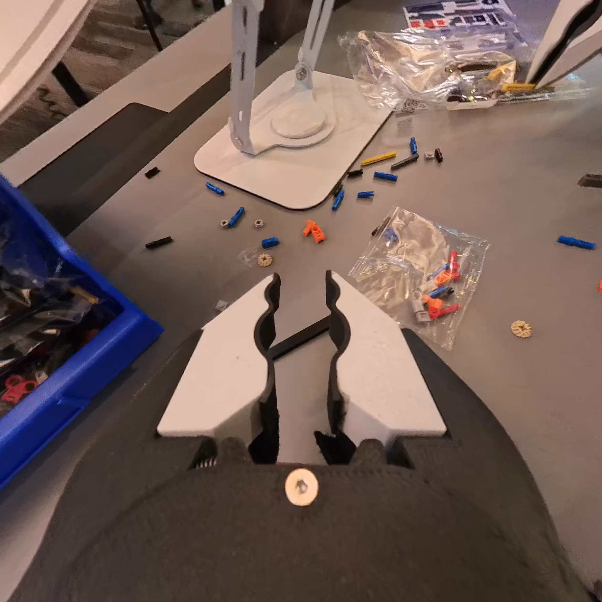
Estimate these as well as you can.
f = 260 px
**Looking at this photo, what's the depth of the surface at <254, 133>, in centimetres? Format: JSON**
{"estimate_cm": 31.2}

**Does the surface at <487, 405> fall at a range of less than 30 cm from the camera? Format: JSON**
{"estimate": true}

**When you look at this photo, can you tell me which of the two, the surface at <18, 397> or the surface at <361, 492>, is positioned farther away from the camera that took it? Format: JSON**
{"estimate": "surface at <18, 397>"}

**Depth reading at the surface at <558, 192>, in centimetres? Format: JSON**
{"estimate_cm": 24.5}

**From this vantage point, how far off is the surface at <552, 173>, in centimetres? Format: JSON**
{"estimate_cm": 25.5}

